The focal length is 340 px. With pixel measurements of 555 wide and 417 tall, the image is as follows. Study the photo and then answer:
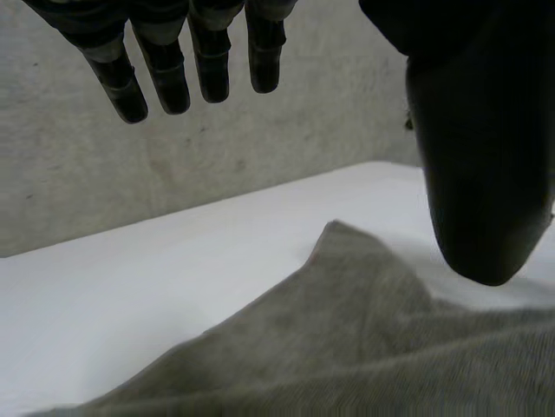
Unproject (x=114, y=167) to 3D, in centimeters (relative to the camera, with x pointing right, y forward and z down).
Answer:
(-32.5, 67.3, -8.8)

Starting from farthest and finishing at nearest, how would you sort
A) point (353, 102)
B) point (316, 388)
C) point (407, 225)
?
point (353, 102) → point (407, 225) → point (316, 388)

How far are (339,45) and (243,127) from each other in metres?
0.341

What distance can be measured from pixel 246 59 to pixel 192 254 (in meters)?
0.467

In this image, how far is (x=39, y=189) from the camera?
617 millimetres

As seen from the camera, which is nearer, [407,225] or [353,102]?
[407,225]

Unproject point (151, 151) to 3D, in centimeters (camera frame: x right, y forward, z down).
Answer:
(-26.2, 70.1, -12.3)

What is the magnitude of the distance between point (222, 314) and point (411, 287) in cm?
20.2

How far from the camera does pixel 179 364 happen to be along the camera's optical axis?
297 mm

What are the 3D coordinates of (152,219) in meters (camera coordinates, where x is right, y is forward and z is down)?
(-0.272, 0.734, 0.017)

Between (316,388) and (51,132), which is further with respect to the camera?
(51,132)

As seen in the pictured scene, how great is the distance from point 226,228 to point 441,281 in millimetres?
374

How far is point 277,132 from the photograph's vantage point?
2.762 feet

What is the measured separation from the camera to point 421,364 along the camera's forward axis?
259 mm

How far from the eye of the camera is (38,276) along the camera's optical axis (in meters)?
0.527

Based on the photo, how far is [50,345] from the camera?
1.189 ft

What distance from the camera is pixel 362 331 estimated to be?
0.308 metres

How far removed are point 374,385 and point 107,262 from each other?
0.456 m

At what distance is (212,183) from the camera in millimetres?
789

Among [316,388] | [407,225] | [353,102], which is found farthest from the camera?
[353,102]

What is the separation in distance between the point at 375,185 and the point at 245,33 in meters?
0.442

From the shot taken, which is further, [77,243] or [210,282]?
[77,243]

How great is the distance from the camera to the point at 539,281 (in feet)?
1.242
